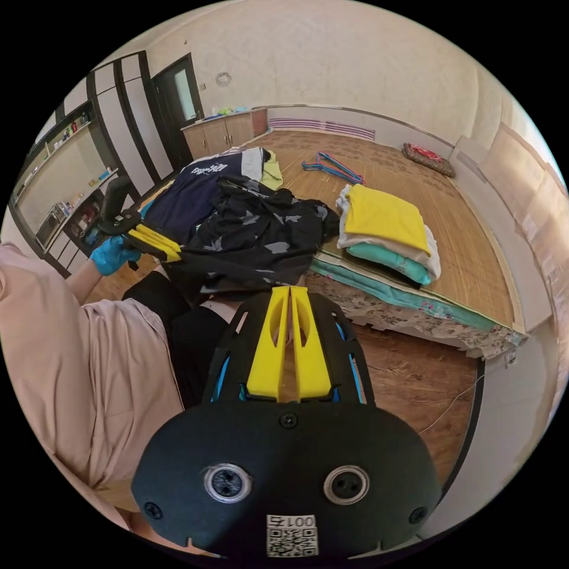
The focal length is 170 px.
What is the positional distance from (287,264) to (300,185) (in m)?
0.491

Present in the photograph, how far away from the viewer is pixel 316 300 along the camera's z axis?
0.334 ft

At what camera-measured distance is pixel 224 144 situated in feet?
5.079

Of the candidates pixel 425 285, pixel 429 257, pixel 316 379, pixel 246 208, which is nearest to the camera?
pixel 316 379

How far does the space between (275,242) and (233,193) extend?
0.289 m

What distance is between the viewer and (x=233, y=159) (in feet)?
2.314

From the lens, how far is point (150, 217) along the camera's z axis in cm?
63.0

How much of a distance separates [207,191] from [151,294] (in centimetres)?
51.4

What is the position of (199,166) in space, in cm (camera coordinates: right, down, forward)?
(-50.9, -71.0, 77.7)

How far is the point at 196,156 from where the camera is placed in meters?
1.758

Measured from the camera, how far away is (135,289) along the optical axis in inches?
12.64

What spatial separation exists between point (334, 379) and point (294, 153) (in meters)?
1.330

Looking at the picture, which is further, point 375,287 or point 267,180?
point 267,180

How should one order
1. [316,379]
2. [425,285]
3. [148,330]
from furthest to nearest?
[425,285] > [148,330] > [316,379]

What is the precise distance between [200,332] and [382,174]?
3.976 ft

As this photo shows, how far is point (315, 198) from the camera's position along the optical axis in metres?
0.617

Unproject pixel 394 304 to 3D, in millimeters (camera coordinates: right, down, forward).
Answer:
(337, 59, 442)

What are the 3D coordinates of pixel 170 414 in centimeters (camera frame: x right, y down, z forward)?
(-16.6, 18.6, 16.1)

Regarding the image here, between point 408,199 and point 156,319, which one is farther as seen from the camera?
point 408,199

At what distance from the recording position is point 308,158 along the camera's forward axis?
899mm

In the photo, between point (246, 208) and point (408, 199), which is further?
point (408, 199)

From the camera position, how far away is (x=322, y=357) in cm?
6.9

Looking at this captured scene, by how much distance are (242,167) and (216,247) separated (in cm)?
50.5
